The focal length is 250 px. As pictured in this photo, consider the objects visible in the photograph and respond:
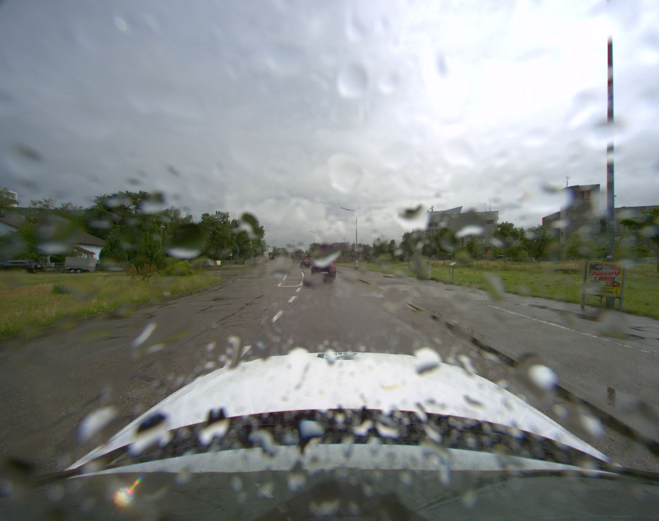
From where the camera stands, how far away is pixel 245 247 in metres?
49.9

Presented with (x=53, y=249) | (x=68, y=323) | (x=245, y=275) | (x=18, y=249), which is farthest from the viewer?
(x=53, y=249)

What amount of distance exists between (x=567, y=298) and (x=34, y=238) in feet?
178

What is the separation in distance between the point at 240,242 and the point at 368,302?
4612 centimetres

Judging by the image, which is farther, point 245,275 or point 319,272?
point 245,275

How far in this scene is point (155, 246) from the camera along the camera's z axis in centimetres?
2134

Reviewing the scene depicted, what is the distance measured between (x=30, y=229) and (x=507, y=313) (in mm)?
53992

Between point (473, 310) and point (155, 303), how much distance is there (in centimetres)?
1090

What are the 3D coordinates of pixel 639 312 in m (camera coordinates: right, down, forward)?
(7.15, 1.23, 5.78)

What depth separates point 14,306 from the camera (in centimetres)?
661

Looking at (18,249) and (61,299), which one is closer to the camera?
(61,299)

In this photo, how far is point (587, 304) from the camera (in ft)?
22.2

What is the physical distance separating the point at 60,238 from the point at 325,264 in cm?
4622

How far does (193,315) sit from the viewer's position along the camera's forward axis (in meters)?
7.20

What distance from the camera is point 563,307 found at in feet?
21.6

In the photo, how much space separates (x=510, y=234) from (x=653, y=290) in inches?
775

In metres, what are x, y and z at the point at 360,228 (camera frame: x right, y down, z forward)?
(3.75, -4.44, 35.68)

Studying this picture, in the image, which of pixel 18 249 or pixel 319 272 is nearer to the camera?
pixel 319 272

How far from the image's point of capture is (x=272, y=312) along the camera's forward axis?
737cm

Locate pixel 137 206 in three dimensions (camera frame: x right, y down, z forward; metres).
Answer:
(-52.65, -13.79, 65.89)

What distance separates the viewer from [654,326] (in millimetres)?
4742

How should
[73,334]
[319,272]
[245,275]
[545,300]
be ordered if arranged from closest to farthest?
[73,334], [545,300], [319,272], [245,275]

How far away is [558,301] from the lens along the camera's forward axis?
7.61 metres
